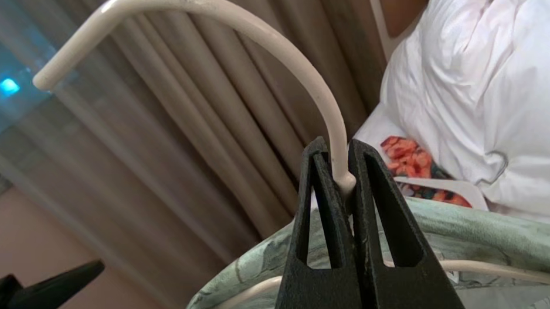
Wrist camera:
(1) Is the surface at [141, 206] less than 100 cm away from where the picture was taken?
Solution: No
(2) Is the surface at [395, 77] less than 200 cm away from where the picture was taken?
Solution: Yes
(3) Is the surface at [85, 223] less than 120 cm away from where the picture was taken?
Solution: No
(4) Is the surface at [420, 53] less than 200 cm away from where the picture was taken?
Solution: Yes
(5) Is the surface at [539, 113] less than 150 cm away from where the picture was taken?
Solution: Yes
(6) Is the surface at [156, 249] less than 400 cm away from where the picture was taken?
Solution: Yes
